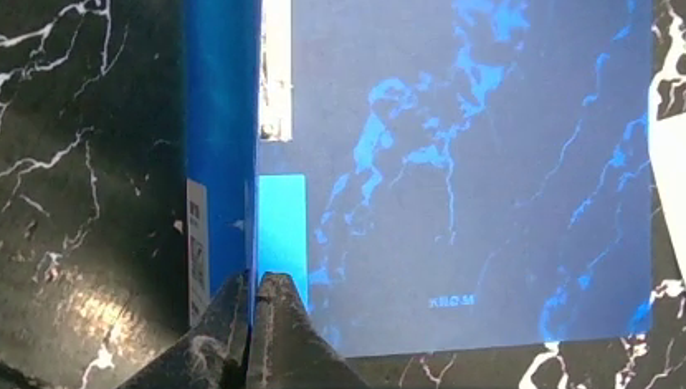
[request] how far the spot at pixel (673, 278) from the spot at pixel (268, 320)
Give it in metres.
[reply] around 0.359 m
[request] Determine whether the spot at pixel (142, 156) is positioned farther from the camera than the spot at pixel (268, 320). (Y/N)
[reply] Y
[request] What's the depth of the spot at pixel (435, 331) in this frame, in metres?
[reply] around 0.378 m
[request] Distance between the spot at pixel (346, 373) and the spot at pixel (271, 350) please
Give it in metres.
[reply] around 0.013 m
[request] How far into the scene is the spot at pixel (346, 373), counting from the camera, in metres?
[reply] around 0.091 m
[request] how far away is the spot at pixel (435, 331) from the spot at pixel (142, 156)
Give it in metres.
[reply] around 0.174 m
